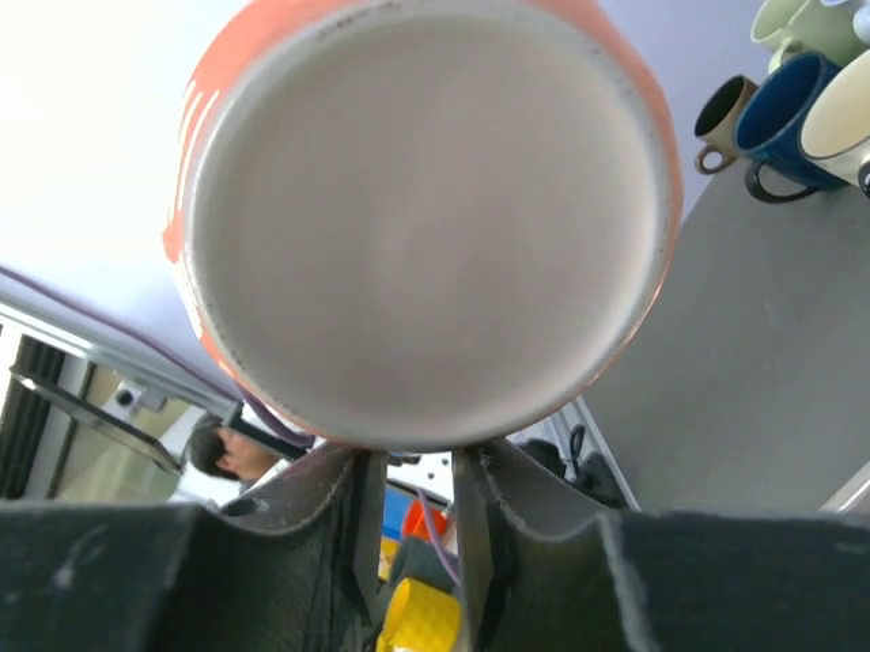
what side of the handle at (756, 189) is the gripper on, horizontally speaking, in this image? Left
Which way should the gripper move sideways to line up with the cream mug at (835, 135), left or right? Right
